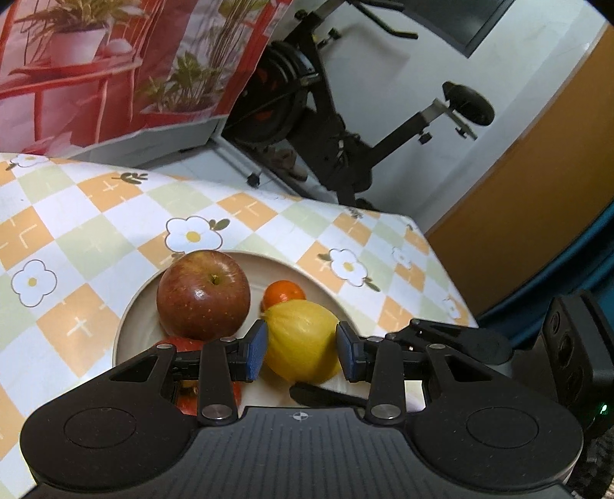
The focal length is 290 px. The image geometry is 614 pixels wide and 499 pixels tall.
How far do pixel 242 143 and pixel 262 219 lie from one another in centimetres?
102.7

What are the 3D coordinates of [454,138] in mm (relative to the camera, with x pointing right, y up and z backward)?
(670, 531, -1050)

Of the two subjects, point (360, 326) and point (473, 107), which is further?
point (473, 107)

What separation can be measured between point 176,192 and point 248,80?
0.920 m

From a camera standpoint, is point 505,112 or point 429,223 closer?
point 505,112

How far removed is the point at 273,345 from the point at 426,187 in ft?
4.181

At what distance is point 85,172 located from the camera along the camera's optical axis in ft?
0.757

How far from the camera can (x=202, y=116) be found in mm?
927

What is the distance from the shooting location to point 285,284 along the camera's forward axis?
9.09 inches

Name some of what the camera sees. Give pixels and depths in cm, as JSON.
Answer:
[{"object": "checked table", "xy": [76, 230], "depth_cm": 19.0}]

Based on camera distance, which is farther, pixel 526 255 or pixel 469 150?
pixel 469 150

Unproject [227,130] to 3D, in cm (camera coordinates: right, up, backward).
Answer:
(-33.9, 59.3, -119.2)

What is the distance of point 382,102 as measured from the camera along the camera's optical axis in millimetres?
1104

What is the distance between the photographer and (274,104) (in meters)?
1.047

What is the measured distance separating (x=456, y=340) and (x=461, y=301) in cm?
29.8

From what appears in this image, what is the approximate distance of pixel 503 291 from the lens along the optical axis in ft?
2.274

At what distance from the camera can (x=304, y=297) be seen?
0.236m

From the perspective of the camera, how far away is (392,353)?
9.2 centimetres
